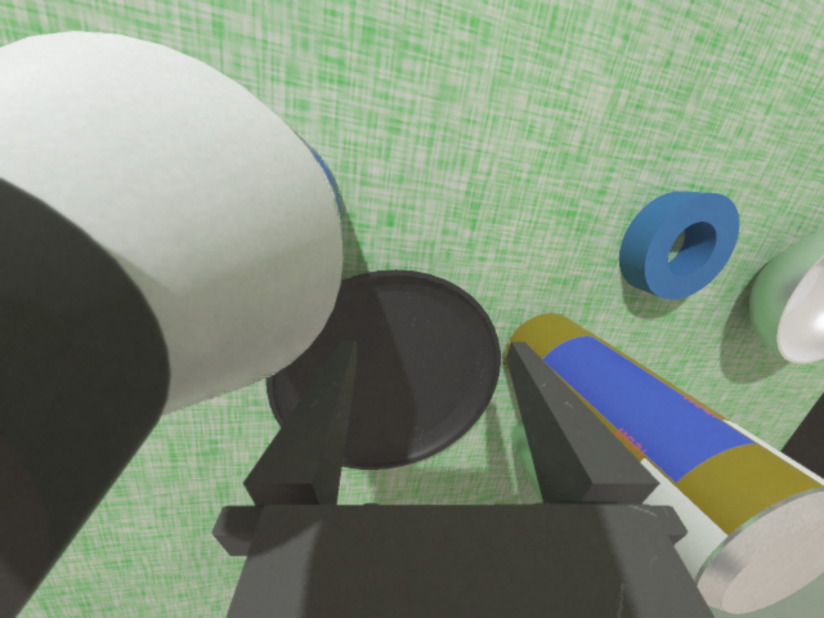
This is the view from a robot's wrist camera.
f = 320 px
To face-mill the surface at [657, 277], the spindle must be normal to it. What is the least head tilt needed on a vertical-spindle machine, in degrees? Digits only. 0
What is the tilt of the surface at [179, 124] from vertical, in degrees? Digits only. 29
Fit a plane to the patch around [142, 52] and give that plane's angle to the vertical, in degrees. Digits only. 28
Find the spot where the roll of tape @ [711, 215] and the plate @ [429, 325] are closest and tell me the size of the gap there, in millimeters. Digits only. 91
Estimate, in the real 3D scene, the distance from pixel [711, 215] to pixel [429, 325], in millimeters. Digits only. 170
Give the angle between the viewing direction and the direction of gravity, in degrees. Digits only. 26
